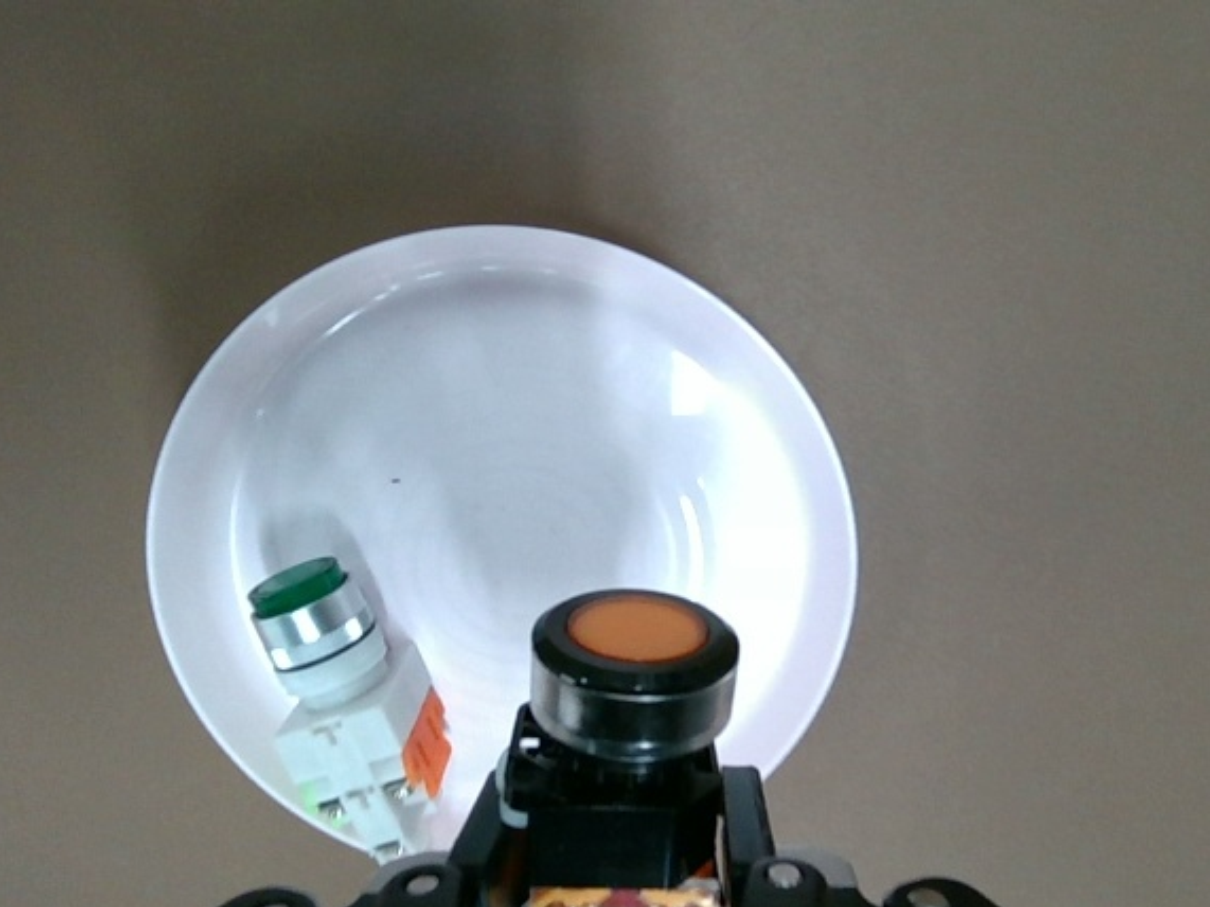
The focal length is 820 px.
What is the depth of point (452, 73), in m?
0.195
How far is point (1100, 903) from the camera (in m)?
0.293
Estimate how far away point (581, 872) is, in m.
0.134
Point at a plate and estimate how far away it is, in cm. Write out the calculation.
Location: (509, 418)
Endpoints: (152, 605), (833, 446)
Size in pixels = √((833 - 152)² + (605 - 446)²) = 699 px
Physical size ≈ 17.9 cm
Depth = focal length × physical size / size in pixels = 820 × 17.9 / 699 = 21.0 cm
